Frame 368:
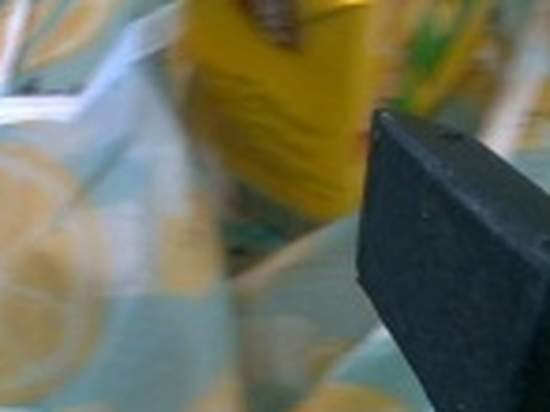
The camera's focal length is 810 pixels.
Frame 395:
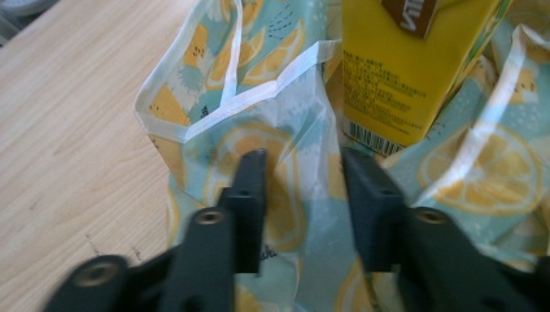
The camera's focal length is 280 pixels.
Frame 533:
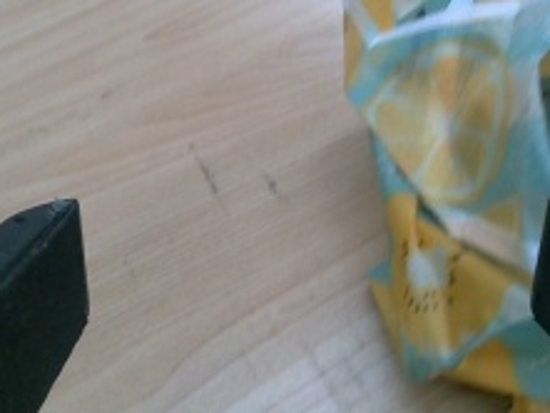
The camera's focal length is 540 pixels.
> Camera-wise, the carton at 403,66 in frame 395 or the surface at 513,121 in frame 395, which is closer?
the carton at 403,66 in frame 395
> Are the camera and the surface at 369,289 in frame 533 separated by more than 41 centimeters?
nope
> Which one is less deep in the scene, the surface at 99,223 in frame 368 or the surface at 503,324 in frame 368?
the surface at 503,324 in frame 368
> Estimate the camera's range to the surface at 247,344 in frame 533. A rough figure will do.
18 centimeters
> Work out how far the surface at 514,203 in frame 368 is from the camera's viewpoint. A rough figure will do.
9 centimeters
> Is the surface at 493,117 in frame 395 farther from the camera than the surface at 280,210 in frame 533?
nope
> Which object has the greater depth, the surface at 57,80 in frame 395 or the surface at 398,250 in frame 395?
the surface at 57,80 in frame 395
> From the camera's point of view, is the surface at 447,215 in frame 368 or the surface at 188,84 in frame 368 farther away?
the surface at 188,84 in frame 368
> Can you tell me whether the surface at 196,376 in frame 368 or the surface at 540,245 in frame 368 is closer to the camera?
the surface at 540,245 in frame 368
